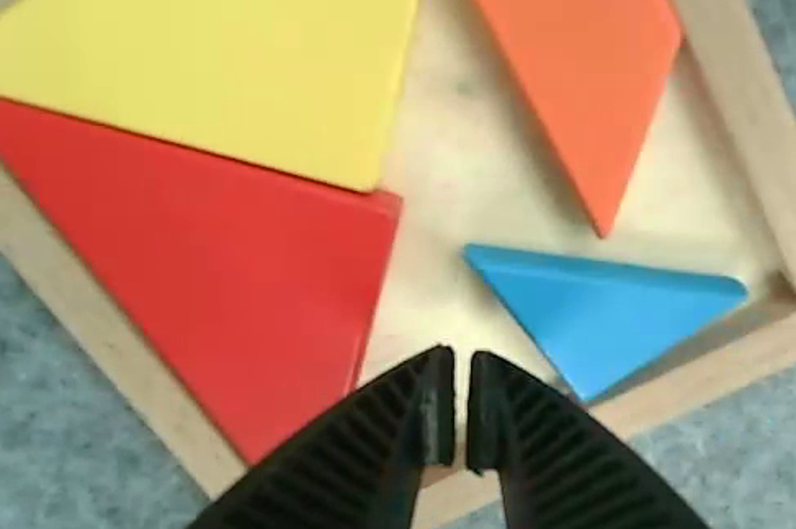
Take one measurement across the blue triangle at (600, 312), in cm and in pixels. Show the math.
Real span ≈ 2.5 cm
Edges: (589, 401), (607, 261)
Span in the image = sqrt((607 - 589)^2 + (401 - 261)^2) = 141 px
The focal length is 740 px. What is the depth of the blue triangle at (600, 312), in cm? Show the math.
Depth = focal length * real span / span in the image = 740 * 2.5 / 141 = 13.1 cm
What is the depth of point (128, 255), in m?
0.120
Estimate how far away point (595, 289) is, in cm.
12.4
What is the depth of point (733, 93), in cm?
11.4
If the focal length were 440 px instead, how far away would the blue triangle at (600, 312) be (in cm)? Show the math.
Depth = focal length * real span / span in the image = 440 * 2.5 / 141 = 7.8 cm
